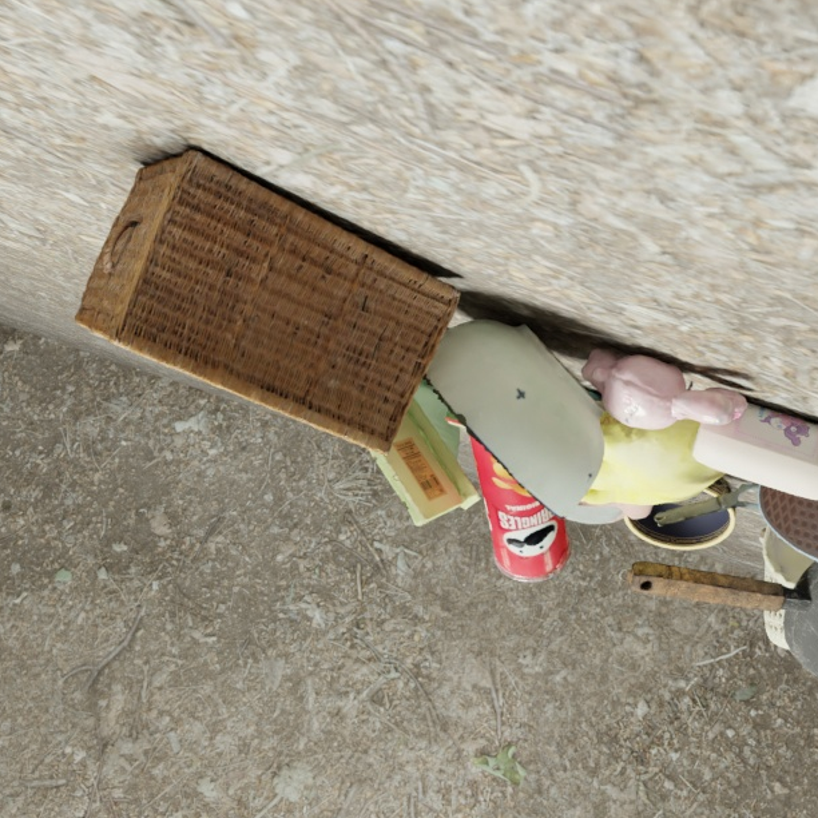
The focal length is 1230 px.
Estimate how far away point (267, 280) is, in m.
0.691
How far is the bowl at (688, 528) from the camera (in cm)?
125.2
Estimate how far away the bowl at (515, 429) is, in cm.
83.3
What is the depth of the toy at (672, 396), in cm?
80.4
